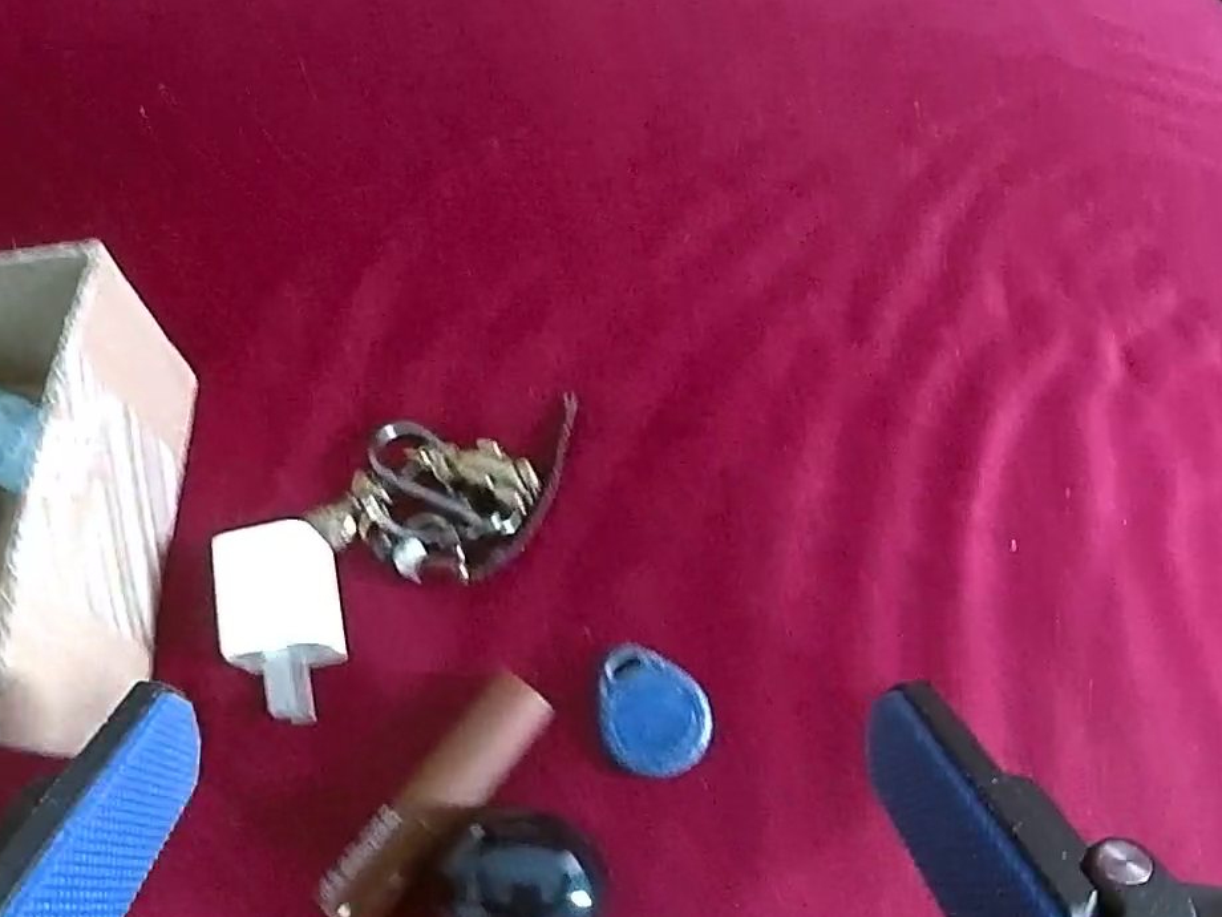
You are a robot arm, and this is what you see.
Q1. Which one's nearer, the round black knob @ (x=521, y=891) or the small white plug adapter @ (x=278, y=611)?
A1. round black knob

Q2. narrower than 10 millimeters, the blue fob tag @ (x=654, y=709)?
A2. No

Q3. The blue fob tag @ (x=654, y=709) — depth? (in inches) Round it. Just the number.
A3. 7

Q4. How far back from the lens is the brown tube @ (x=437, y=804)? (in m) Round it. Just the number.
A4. 0.17

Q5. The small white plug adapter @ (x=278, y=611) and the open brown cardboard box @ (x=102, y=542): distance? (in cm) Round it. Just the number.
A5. 5

